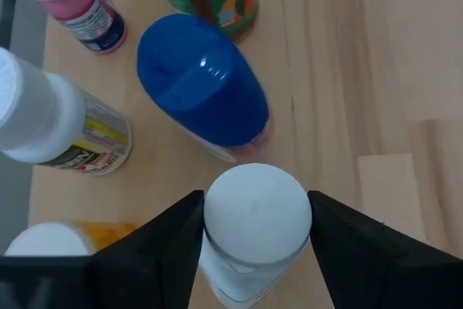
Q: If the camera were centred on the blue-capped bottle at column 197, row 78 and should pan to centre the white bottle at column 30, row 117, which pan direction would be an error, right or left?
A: Right.
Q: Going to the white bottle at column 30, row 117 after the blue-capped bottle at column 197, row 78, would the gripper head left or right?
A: Left.
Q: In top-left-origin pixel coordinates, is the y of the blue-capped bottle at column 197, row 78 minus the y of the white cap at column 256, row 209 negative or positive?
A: Negative.
